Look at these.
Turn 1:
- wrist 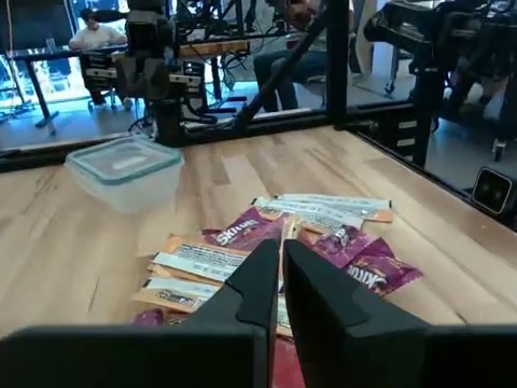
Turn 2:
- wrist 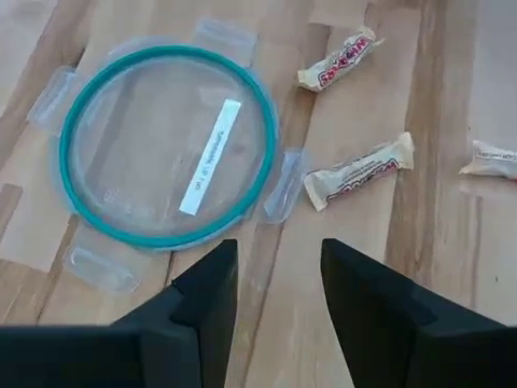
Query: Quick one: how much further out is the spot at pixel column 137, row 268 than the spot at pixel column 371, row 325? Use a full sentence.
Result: The camera's distance to the spot at pixel column 137, row 268 is greater than its distance to the spot at pixel column 371, row 325 by 17.4 centimeters.
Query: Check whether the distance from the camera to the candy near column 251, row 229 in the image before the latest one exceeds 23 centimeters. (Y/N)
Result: Y
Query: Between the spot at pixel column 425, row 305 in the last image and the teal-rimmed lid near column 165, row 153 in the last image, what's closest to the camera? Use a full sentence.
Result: Between the spot at pixel column 425, row 305 in the last image and the teal-rimmed lid near column 165, row 153 in the last image, the one that comes first in depth is the spot at pixel column 425, row 305 in the last image.
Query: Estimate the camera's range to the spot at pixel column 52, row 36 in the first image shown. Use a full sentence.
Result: The distance between the lens and the spot at pixel column 52, row 36 in the first image shown is 379.0 centimeters.
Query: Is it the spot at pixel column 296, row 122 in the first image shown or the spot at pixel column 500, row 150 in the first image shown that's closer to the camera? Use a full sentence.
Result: In the comparison between the spot at pixel column 296, row 122 in the first image shown and the spot at pixel column 500, row 150 in the first image shown, the closer to the camera is the spot at pixel column 296, row 122 in the first image shown.
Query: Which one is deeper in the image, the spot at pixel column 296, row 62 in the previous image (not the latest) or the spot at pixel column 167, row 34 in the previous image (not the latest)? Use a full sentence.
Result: Of the spot at pixel column 167, row 34 in the previous image (not the latest) and the spot at pixel column 296, row 62 in the previous image (not the latest), the more remote from the camera is the spot at pixel column 296, row 62 in the previous image (not the latest).
